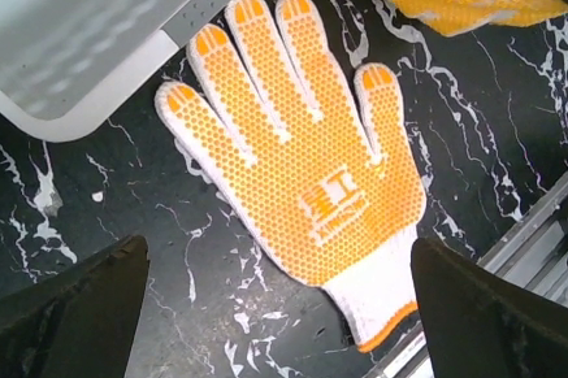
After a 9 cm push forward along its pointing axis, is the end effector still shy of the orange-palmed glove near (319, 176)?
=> Yep.
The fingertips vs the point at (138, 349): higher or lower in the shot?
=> Higher.
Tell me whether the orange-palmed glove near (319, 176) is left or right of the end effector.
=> right
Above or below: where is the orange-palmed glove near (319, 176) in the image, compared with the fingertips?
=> Above.
